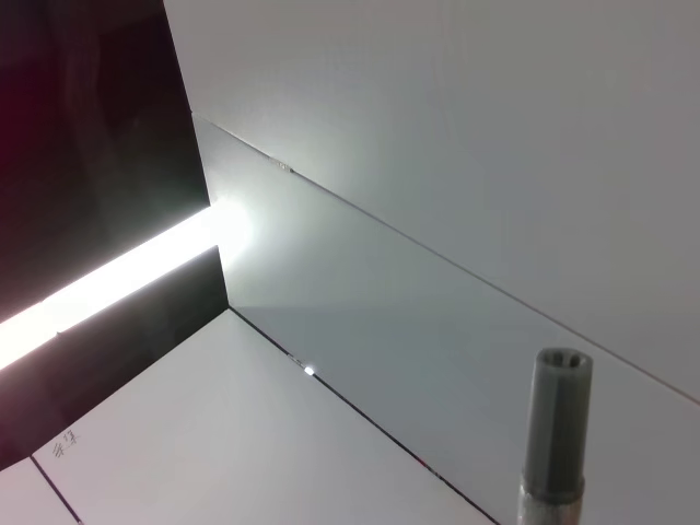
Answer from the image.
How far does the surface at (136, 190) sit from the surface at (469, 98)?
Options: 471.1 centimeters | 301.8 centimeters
301.8 centimeters
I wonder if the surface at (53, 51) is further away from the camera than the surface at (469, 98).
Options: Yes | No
Yes
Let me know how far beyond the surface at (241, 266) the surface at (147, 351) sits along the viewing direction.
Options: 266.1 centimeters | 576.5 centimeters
266.1 centimeters
